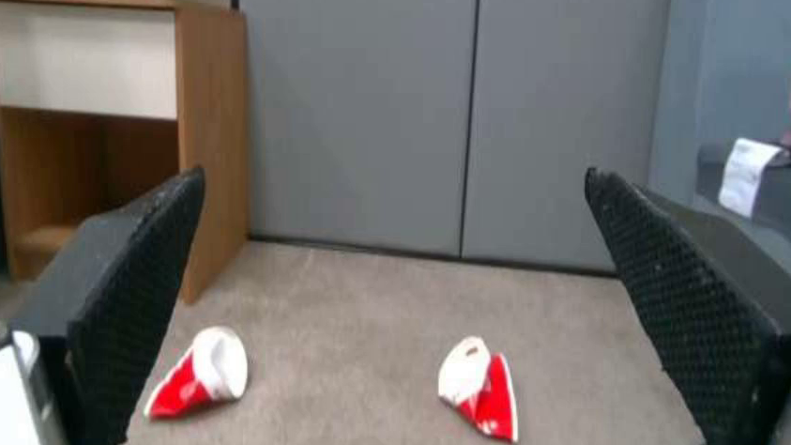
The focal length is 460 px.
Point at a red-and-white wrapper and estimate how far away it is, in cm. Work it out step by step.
Location: (476, 378)
Endpoints: (465, 418), (509, 367)
Size in the image = sqrt((509 - 465)**2 + (418 - 367)**2) = 67 px
Real size ~ 9.8 cm
Depth = focal length * real size / size in the image = 460 * 9.8 / 67 = 67.3 cm
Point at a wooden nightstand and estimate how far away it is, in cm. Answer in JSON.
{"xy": [119, 89], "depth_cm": 81.5}
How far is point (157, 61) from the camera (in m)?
0.794
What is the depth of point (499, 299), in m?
0.982
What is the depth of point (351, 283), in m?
1.021
